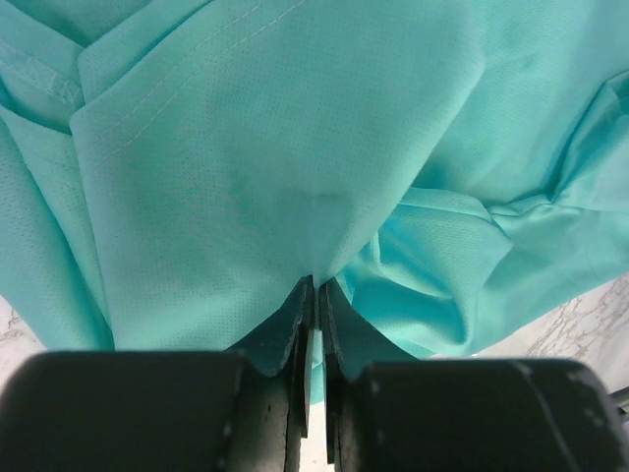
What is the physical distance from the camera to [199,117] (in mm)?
128

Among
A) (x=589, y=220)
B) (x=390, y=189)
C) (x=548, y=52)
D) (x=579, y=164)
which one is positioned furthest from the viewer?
(x=589, y=220)

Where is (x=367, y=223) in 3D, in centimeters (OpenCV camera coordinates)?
(1.7, -0.5, 14.2)

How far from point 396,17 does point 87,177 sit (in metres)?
0.110

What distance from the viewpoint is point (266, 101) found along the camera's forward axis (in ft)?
0.430

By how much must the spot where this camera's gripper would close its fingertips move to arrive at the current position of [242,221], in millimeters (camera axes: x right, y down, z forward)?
(-29, -25, 2)

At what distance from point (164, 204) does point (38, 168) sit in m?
0.038

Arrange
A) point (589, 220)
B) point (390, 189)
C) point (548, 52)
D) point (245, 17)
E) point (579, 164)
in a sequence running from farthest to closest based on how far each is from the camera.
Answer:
point (589, 220) → point (579, 164) → point (548, 52) → point (390, 189) → point (245, 17)

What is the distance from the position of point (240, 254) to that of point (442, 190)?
9.6cm

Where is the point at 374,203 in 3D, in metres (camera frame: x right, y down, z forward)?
(0.020, -0.013, 0.140)

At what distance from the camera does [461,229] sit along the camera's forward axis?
0.175 m

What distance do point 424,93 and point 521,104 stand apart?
0.259 ft

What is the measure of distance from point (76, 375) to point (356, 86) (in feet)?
0.395

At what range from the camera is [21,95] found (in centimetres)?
10.5

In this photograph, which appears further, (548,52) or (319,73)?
(548,52)

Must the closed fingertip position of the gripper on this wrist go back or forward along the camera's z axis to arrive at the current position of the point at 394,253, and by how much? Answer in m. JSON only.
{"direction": "forward", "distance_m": 0.027}

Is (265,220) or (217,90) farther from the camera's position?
(265,220)

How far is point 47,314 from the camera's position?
137mm

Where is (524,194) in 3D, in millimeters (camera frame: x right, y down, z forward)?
(120, -26, 225)

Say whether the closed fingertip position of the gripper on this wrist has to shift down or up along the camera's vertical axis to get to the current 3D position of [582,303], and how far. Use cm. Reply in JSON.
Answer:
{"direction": "down", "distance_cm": 4.0}

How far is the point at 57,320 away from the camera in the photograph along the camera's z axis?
139mm

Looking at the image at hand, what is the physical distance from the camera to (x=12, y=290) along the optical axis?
0.428 feet

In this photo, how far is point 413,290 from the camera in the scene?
0.184m

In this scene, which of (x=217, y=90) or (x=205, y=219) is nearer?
(x=217, y=90)

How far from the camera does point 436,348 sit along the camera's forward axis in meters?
0.193

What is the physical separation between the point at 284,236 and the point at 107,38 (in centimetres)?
8.6

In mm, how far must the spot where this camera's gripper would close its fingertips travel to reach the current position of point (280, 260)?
19
